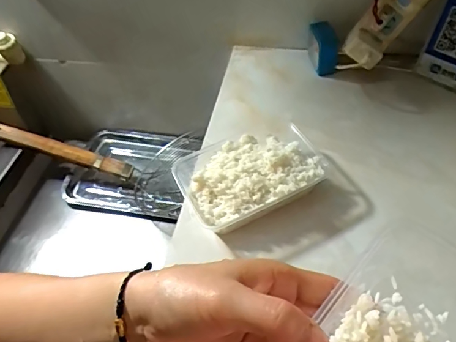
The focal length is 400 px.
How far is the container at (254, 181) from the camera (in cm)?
48.8
